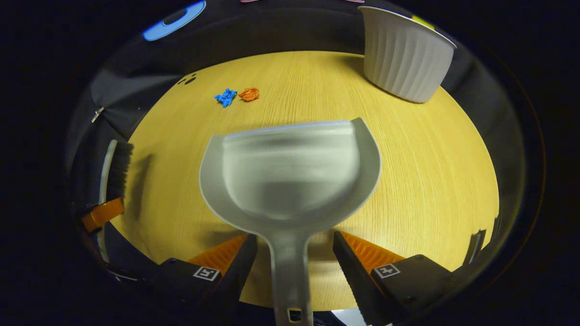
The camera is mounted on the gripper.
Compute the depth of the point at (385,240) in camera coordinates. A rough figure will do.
13 cm
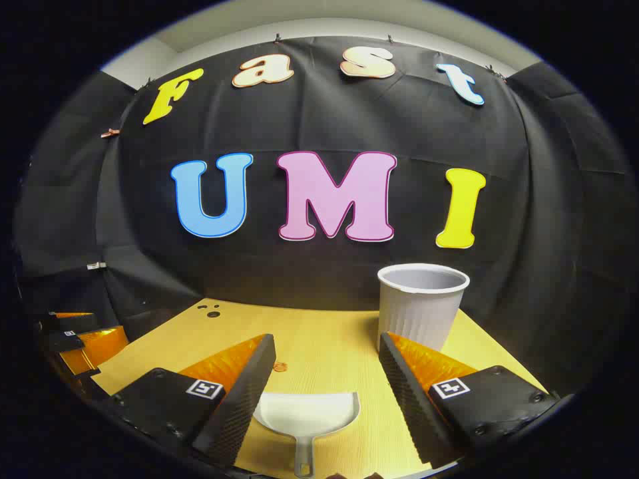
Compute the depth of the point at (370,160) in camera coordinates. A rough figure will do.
61 cm
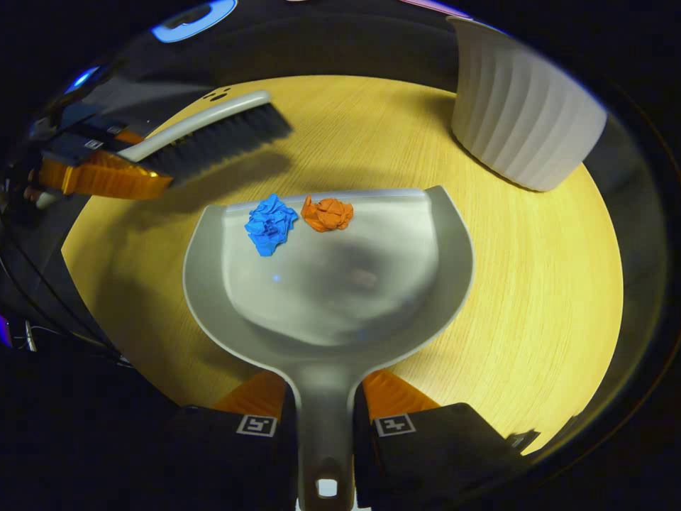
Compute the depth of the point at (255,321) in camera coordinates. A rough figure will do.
15 cm
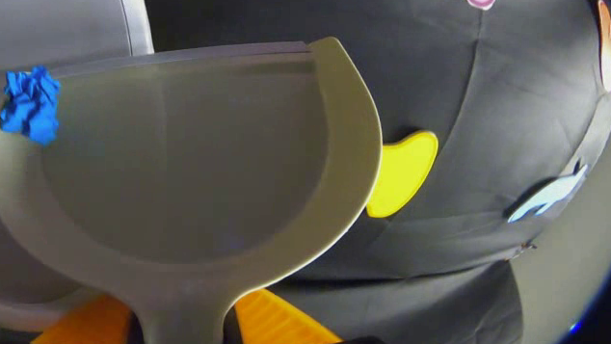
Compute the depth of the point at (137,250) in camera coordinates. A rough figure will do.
13 cm
